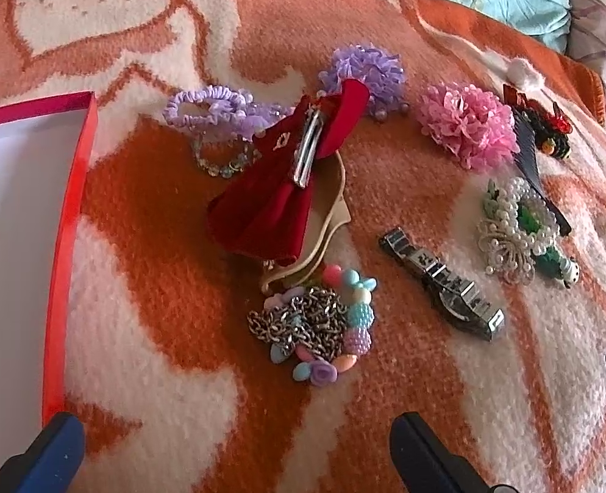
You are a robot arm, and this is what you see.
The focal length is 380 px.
Q: distance between the surface at (219,311) and the surface at (394,221)? Approximately 4.8 inches
How do the surface at (350,408) and the surface at (219,311) compare, which is closer to the camera? The surface at (350,408)
How far off is the surface at (345,41) from the surface at (361,381)? Approximately 13.6 inches
distance from camera to the surface at (359,461)? Approximately 5.5 inches
